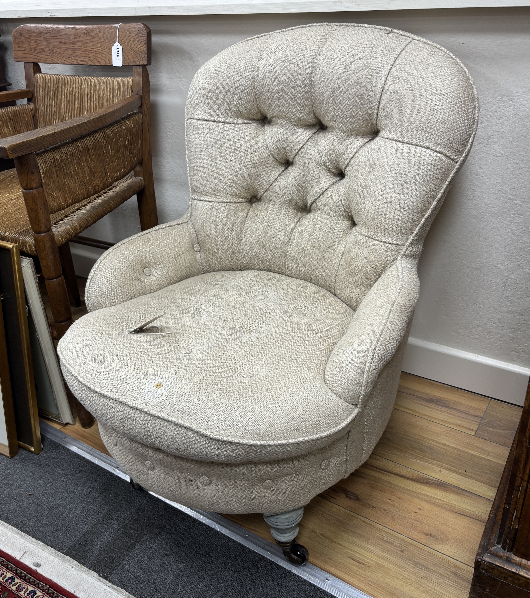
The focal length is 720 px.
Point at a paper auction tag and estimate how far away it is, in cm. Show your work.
Position in the image: (117, 51)
Endpoints: (117, 66), (120, 22)
Apparent size = √((120 − 117)² + (66 − 22)²) = 44 px
Real size ≈ 9.1 cm
Depth = focal length × real size ÷ apparent size = 720 × 9.1 ÷ 44 = 148.9 cm
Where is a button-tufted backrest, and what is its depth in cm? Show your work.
Position in the image: (325, 151)
Endpoints: (191, 220), (468, 76)
Apparent size = √((468 − 191)² + (220 − 76)²) = 312 px
Real size ≈ 56.1 cm
Depth = focal length × real size ÷ apparent size = 720 × 56.1 ÷ 312 = 129.5 cm
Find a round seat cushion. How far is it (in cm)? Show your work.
Position in the image: (216, 368)
Endpoints: (61, 363), (324, 368)
Apparent size = √((324 − 61)² + (368 − 363)²) = 263 px
Real size ≈ 41.5 cm
Depth = focal length × real size ÷ apparent size = 720 × 41.5 ÷ 263 = 113.6 cm
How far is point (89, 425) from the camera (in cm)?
150.5
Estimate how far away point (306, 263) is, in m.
1.39
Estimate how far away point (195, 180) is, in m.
1.41
